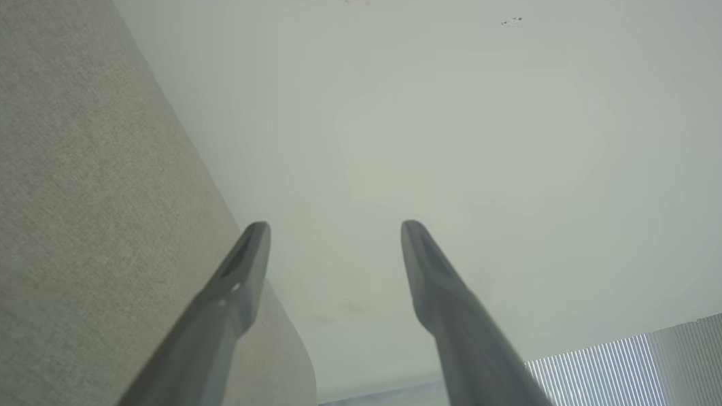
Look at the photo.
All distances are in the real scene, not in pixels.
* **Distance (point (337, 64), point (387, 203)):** 30.3 centimetres.
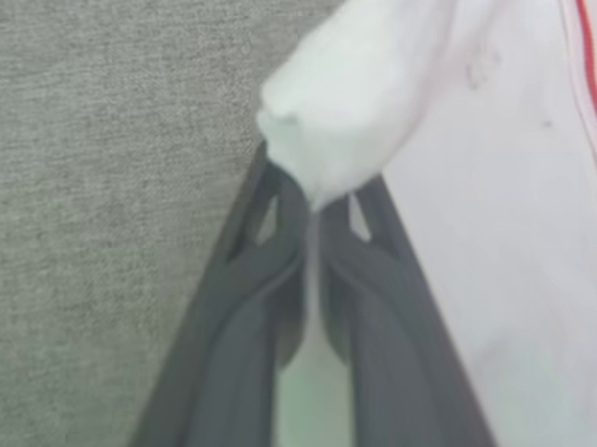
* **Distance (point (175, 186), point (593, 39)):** 11.3 centimetres.
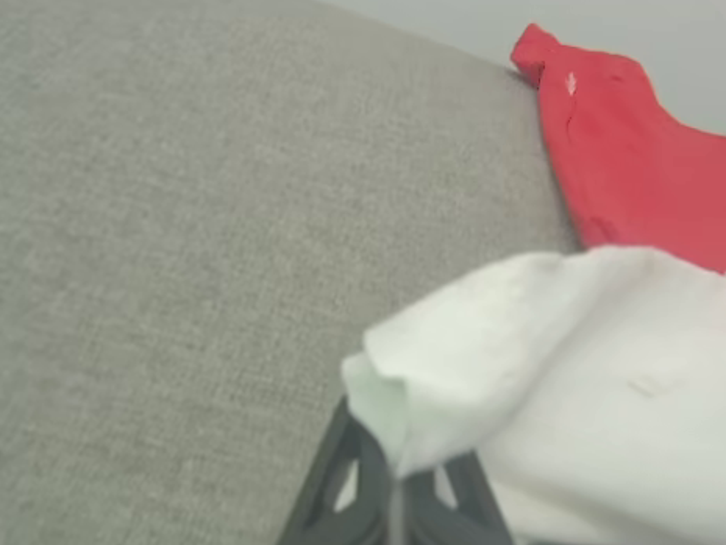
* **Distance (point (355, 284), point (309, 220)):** 2.9 centimetres.
